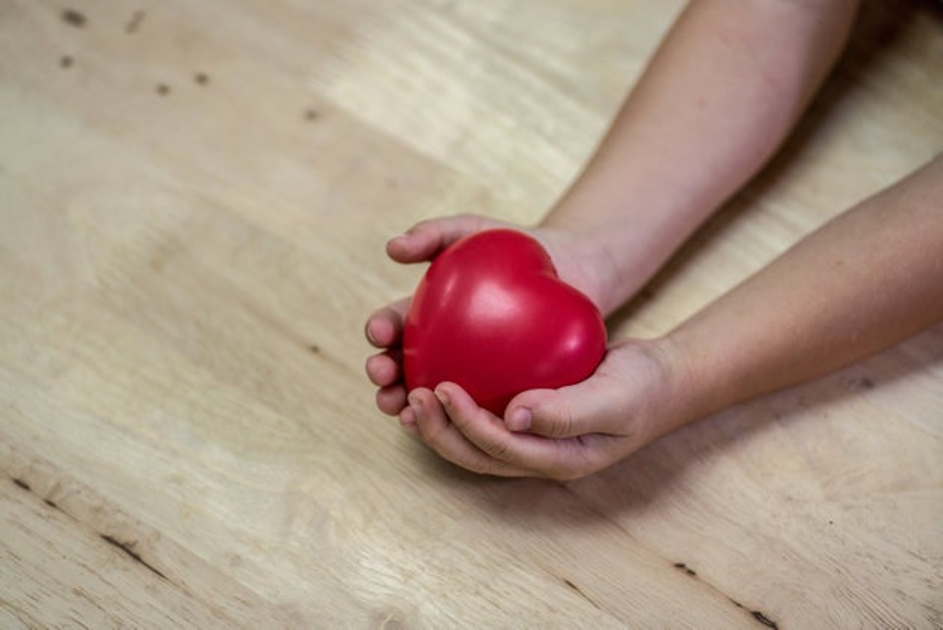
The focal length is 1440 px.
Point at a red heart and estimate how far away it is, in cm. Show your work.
Location: (499, 322)
Edge pixels: (407, 315), (605, 331)
Span in pixels = √((605 − 407)² + (331 − 315)²) = 199 px
True span ≈ 7.8 cm
Depth = focal length × true span ÷ span in pixels = 1440 × 7.8 ÷ 199 = 56.4 cm
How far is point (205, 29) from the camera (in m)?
0.771
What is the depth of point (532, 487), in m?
0.639
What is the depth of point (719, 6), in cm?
69.1
